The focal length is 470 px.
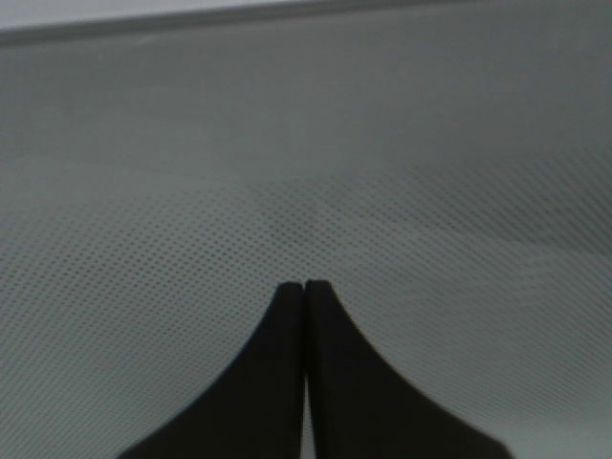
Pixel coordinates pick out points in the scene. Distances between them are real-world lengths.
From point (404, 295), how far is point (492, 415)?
3.67 inches

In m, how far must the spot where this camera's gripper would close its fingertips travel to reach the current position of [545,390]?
0.217

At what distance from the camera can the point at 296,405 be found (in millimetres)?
70

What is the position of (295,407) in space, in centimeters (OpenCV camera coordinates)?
(-0.1, 3.0, 7.0)

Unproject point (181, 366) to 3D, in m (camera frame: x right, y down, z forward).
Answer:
(-0.060, 0.077, 0.231)

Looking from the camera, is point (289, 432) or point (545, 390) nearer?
point (289, 432)

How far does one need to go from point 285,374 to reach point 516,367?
9.30 inches

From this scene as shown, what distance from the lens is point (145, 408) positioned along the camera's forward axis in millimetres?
237

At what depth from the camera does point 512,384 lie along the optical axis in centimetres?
27.2

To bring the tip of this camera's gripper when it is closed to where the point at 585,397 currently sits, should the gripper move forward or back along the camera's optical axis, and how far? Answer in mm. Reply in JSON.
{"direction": "forward", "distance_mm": 149}

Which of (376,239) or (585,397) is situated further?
(585,397)

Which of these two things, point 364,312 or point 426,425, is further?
point 364,312

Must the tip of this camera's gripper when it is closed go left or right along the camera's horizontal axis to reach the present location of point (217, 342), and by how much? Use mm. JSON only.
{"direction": "left", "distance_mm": 42}

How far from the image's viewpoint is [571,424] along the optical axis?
0.261m

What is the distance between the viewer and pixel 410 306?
9.60 inches

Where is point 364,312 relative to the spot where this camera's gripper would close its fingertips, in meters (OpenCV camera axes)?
(0.031, 0.021, 0.121)

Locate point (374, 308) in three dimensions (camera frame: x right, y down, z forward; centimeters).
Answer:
(3.6, 5.1, 24.1)

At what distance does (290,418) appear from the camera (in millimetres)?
66

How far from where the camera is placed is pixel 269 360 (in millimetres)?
83

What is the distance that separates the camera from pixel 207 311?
224 mm

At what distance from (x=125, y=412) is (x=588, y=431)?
24.4 centimetres

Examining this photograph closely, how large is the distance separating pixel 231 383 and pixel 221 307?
0.152 m

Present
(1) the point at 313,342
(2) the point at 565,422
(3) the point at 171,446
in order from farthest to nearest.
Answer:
(2) the point at 565,422 > (1) the point at 313,342 > (3) the point at 171,446

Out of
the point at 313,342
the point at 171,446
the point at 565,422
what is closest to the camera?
the point at 171,446

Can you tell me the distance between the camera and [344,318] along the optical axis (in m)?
0.097

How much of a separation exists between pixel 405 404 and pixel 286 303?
1.62 inches
